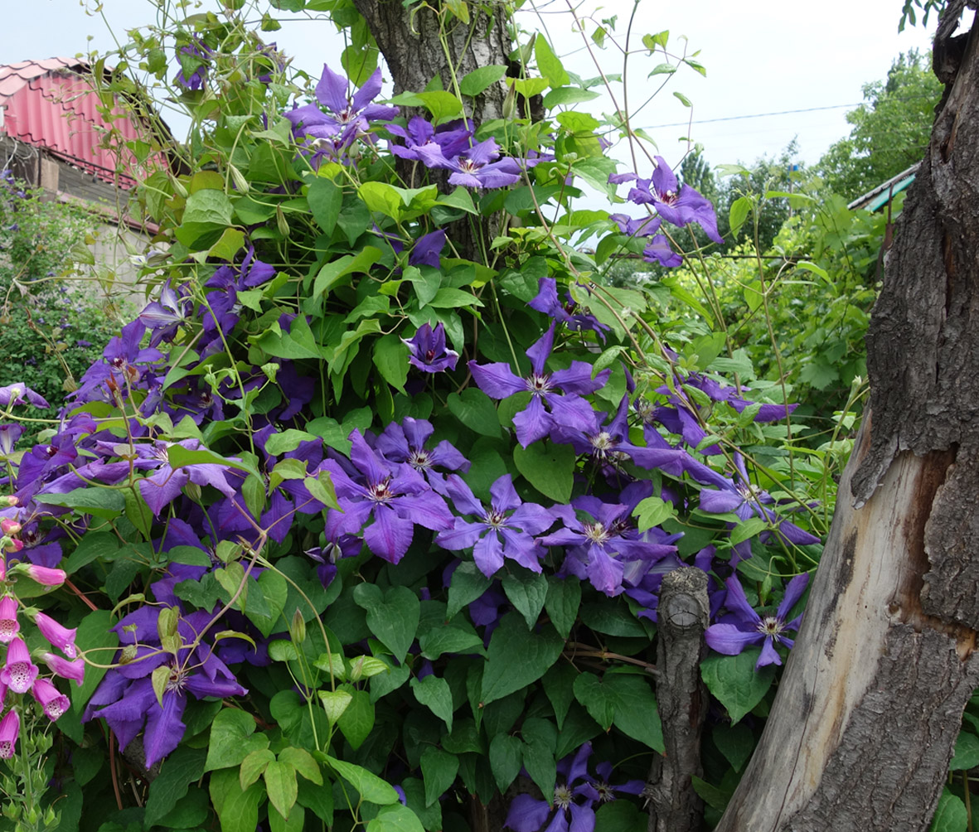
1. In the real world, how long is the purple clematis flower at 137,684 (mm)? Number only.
123
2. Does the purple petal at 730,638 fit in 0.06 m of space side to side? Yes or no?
yes
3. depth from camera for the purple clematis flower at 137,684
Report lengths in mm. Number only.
822
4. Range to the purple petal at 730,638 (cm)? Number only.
86.9
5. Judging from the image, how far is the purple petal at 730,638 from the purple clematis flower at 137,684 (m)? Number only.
0.494
